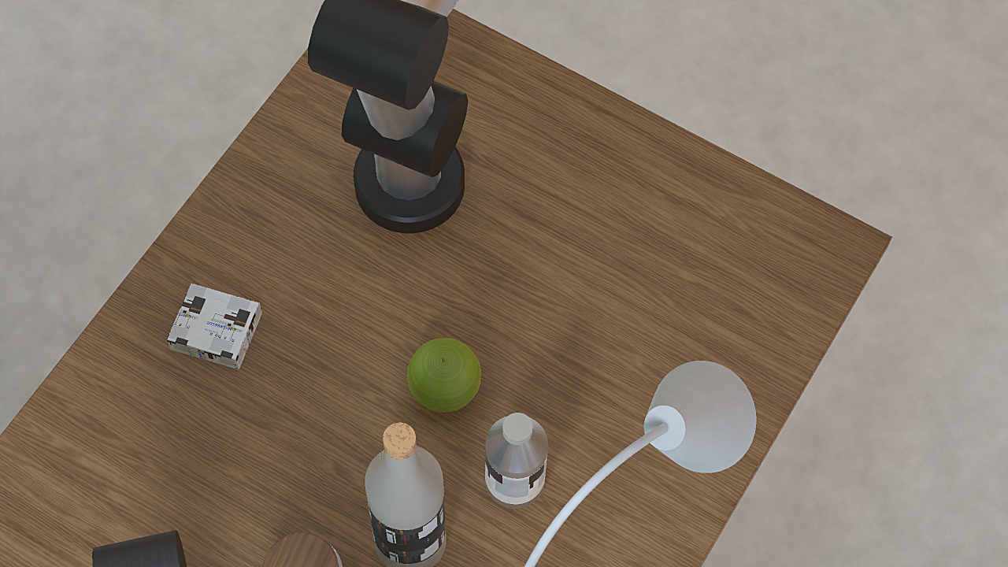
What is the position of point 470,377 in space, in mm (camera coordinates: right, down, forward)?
(-36, 101, 1904)

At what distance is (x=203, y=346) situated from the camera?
195.3cm

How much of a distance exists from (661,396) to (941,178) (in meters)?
1.611

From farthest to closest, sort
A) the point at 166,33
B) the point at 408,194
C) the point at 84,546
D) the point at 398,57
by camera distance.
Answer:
the point at 166,33 > the point at 408,194 > the point at 84,546 > the point at 398,57

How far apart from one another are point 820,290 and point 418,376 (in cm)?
47.7

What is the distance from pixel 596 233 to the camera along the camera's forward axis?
2.053m

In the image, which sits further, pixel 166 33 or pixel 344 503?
pixel 166 33

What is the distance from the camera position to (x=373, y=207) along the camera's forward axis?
2.026 meters

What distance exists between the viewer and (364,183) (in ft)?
6.688

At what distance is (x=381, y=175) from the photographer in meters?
2.005

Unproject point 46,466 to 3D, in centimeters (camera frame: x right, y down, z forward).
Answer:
(-49.5, 19.8, 191.8)

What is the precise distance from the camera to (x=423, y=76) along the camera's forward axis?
173.8 centimetres

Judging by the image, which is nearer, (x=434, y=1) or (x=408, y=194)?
(x=434, y=1)

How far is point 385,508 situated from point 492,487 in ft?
0.670

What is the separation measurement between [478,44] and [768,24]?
116.0 centimetres

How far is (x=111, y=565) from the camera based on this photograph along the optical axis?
56.63 inches

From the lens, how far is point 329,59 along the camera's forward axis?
171.5 cm
